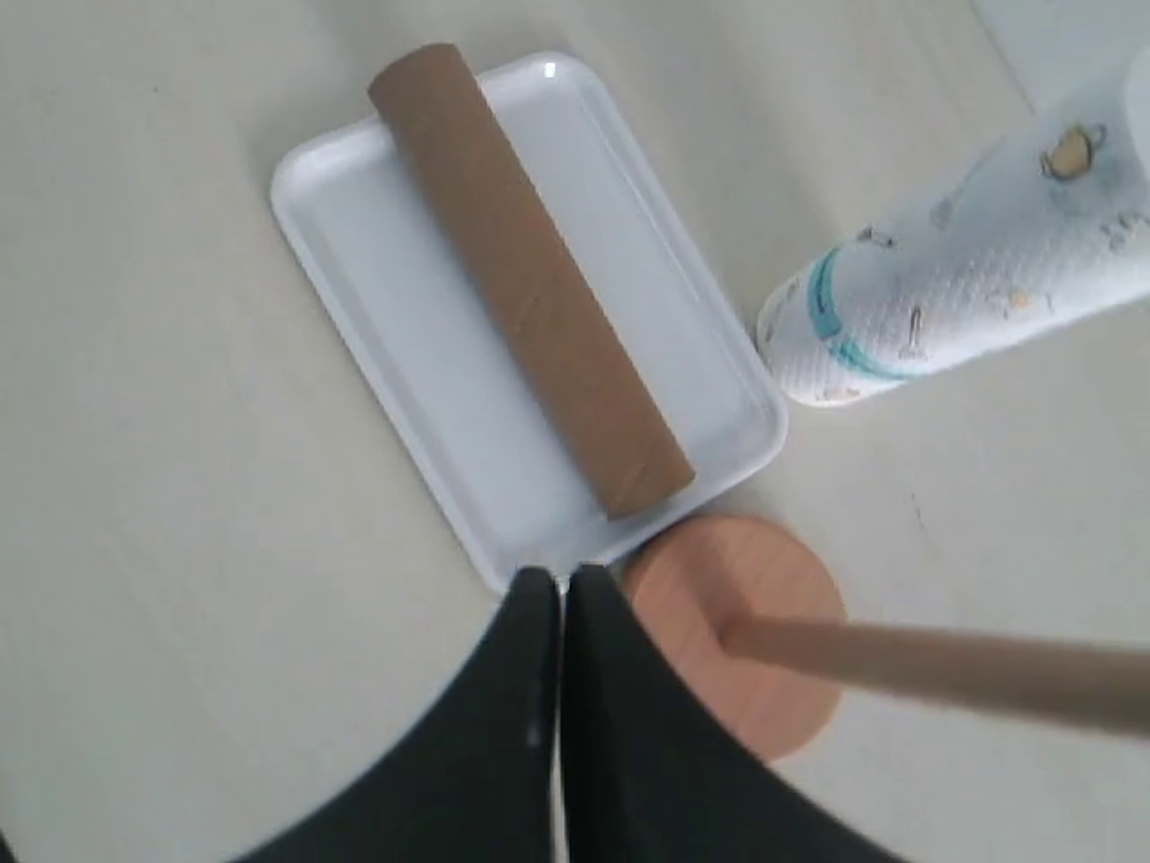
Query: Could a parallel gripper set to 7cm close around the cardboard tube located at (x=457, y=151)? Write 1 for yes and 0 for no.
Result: 1
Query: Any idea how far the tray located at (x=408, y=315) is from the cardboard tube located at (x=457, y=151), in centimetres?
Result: approximately 9cm
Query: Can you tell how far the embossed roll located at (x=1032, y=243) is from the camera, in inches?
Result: approximately 13in
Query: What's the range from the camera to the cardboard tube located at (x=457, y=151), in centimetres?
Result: approximately 43cm
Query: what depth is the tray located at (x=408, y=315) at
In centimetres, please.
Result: approximately 46cm
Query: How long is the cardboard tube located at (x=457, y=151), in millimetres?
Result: approximately 245mm
